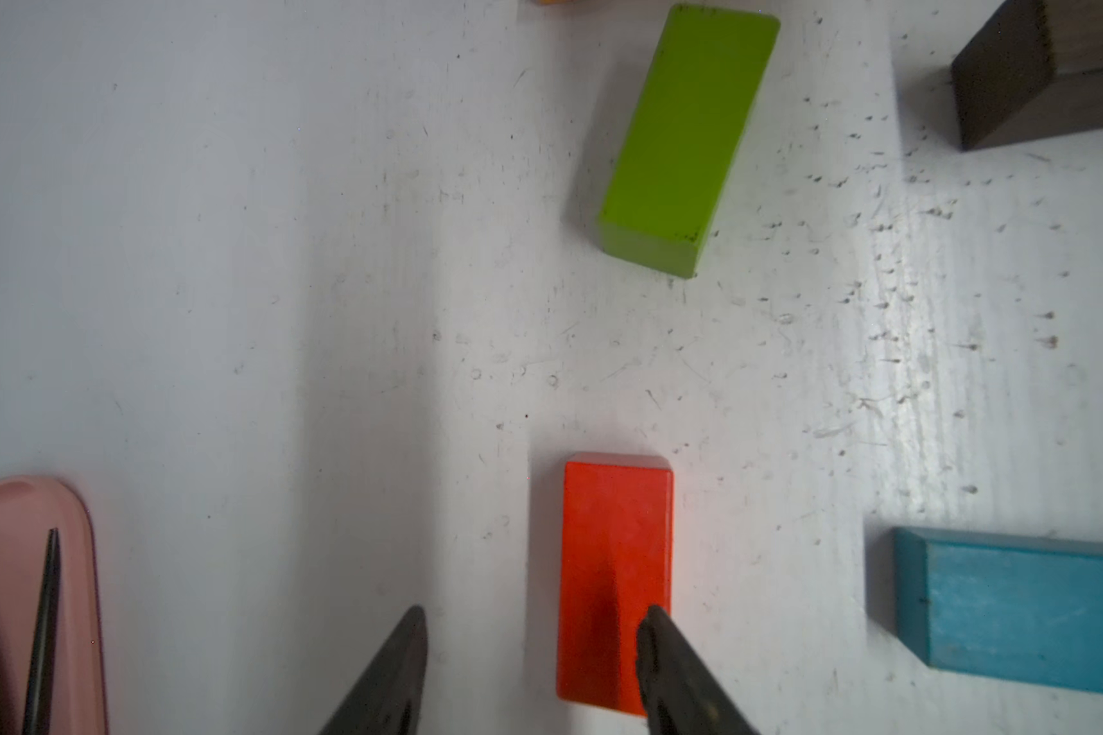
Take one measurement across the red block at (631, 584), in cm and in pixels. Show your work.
Real size ≈ 2.9 cm
Edge pixels: (560, 581), (670, 586)
Size in pixels = sqrt((670 - 560)^2 + (586 - 581)^2) = 110 px
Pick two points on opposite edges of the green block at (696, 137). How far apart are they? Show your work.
Real size ≈ 2.9 cm
Edge pixels: (634, 116), (734, 150)
Size in pixels = sqrt((734 - 634)^2 + (150 - 116)^2) = 106 px
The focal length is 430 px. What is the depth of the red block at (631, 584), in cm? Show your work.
Distance = focal length * real size / size in pixels = 430 * 2.9 / 110 = 11.3 cm
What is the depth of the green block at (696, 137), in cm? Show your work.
Distance = focal length * real size / size in pixels = 430 * 2.9 / 106 = 11.8 cm
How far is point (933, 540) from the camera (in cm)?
10.9
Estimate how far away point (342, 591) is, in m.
0.167
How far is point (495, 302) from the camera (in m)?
0.160
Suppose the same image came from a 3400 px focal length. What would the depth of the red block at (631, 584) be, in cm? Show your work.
Distance = focal length * real size / size in pixels = 3400 * 2.9 / 110 = 89.6 cm
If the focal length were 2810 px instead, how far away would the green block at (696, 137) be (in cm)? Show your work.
Distance = focal length * real size / size in pixels = 2810 * 2.9 / 106 = 76.9 cm
